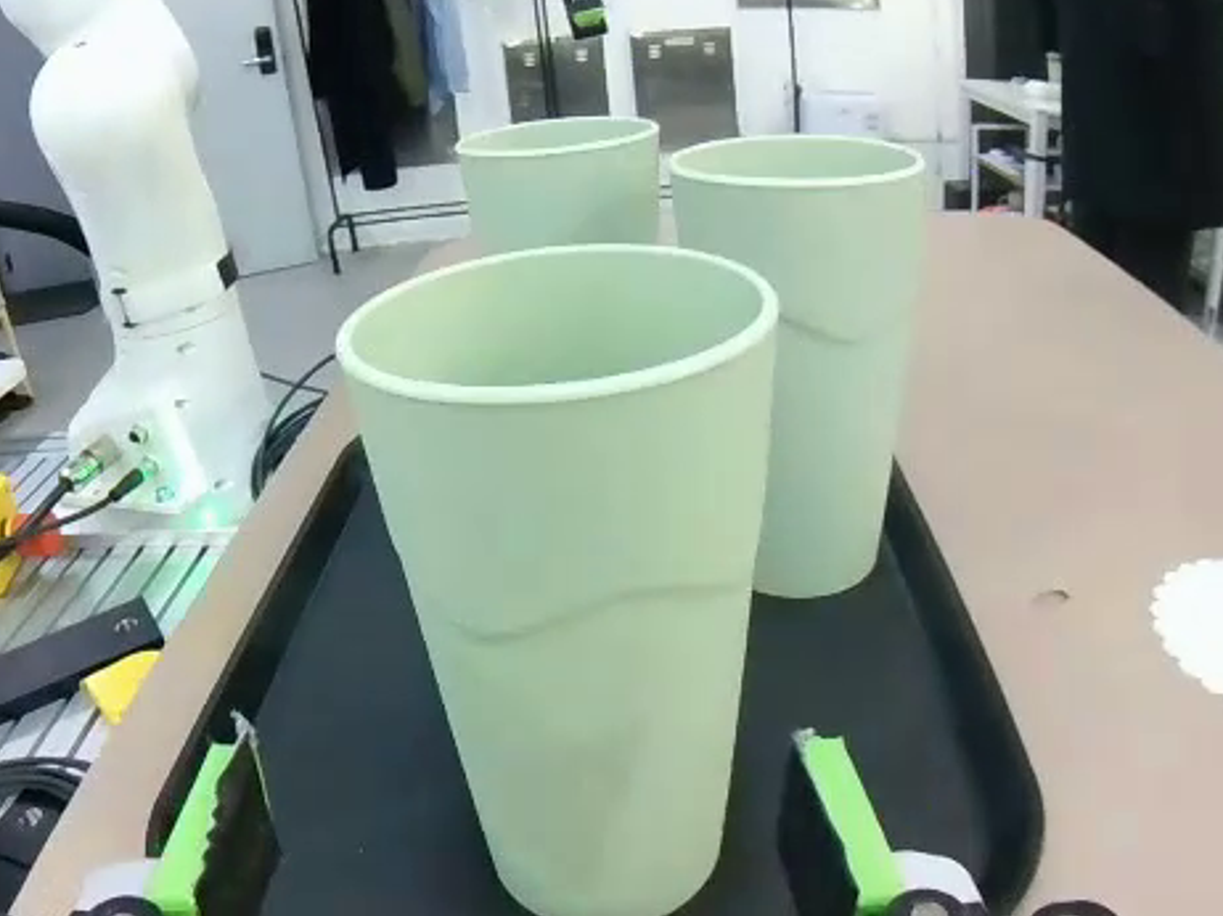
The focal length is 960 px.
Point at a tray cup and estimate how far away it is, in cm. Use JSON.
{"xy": [565, 398], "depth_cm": 14.9}
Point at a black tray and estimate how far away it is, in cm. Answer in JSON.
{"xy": [387, 896], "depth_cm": 25.2}
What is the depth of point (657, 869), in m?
0.225
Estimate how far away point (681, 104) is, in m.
3.779
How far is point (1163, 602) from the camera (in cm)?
31.5
